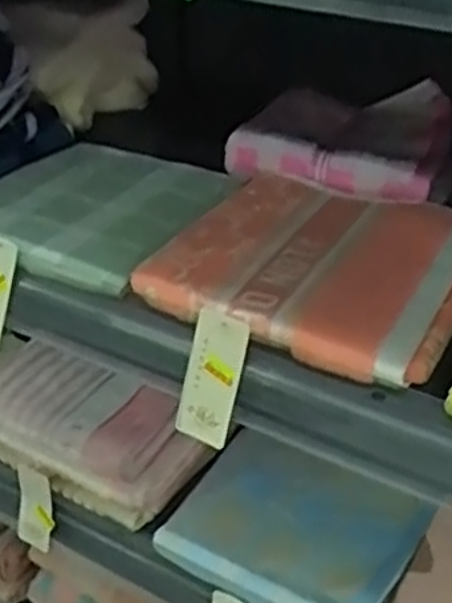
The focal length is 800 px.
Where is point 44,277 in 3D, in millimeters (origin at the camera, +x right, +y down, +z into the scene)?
(-121, -16, 545)

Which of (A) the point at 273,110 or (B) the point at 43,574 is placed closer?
(A) the point at 273,110

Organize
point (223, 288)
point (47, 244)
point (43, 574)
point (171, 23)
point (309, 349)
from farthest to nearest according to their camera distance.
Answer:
1. point (43, 574)
2. point (171, 23)
3. point (47, 244)
4. point (223, 288)
5. point (309, 349)

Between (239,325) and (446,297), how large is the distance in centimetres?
12.5

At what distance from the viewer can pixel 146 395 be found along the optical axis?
0.684 metres

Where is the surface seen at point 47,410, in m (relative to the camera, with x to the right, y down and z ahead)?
(-0.151, 0.092, 0.688)

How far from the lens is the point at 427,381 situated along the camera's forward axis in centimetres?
43.4

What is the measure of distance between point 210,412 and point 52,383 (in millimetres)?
264

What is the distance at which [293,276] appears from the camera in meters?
0.497

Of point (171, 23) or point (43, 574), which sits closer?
point (171, 23)

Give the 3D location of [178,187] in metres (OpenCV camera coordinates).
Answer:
(-0.036, -0.086, 0.608)

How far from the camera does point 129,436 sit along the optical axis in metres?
0.651

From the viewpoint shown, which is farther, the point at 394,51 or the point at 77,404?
the point at 394,51

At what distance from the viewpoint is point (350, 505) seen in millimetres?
672

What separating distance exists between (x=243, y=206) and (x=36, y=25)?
277 millimetres

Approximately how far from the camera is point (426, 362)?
430 millimetres

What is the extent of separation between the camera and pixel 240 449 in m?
0.713

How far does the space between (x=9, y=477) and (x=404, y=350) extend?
1.492ft

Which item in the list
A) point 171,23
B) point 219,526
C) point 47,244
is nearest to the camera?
point 47,244

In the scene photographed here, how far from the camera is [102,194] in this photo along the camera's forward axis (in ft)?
2.006

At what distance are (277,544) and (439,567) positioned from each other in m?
0.128

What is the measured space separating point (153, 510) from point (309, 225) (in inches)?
11.28

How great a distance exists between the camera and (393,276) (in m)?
0.477
